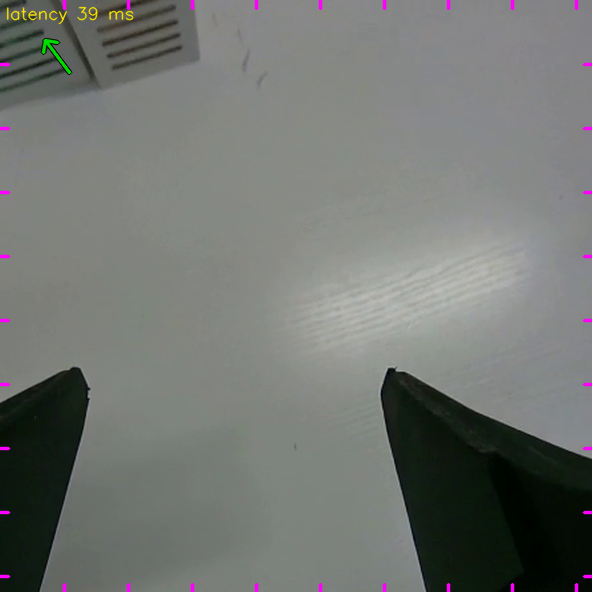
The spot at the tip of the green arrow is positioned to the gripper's left.
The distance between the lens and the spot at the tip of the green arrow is 31.4 cm.
